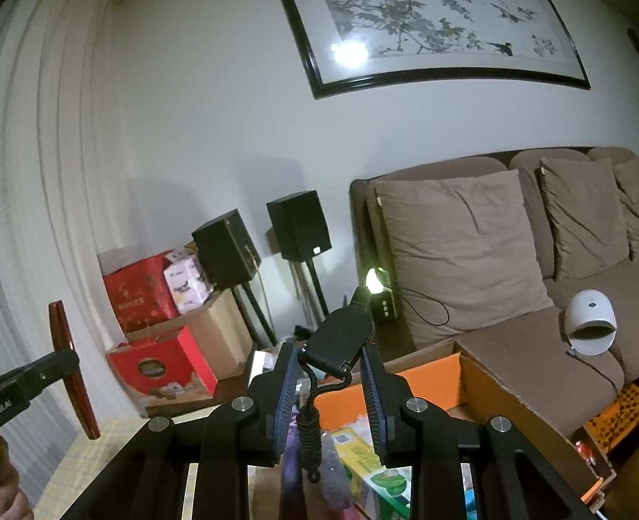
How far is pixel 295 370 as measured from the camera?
0.352 feet

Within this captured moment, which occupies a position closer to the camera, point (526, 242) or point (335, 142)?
point (526, 242)

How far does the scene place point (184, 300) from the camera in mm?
850

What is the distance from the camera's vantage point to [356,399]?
361mm

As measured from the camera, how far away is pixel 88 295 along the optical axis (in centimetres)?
70.2

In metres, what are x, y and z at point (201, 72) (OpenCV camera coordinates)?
(-0.525, -0.841, 0.974)

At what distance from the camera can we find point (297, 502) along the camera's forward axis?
0.840 feet

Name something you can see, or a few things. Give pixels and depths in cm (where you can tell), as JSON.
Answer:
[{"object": "open cardboard box", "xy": [509, 399], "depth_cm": 24.7}, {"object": "brown sofa", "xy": [542, 321], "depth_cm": 64.4}, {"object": "coiled black cord", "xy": [310, 436]}, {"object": "pink-capped bottle", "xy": [340, 487], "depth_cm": 22.4}, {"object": "green packet", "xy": [381, 473]}]

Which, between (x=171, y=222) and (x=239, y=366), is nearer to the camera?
(x=239, y=366)

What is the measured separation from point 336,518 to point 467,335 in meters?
0.666

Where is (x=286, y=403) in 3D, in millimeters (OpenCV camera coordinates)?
(-11, 47, 84)

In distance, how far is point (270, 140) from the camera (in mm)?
1064

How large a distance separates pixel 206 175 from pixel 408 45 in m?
1.045

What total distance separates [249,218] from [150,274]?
492 mm

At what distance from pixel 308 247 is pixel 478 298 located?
57.7 centimetres

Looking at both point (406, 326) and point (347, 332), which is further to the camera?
point (406, 326)

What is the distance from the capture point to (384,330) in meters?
0.625

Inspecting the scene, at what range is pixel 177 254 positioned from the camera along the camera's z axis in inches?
35.12
